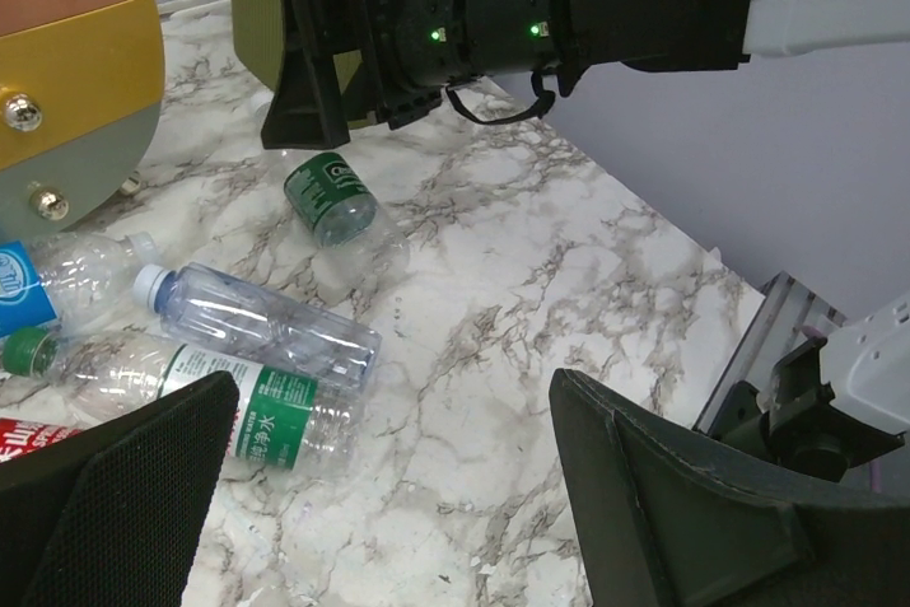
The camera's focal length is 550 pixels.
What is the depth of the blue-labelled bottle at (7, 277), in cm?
37.1
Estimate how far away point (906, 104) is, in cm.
52.3
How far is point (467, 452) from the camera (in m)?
0.435
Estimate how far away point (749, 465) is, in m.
0.084
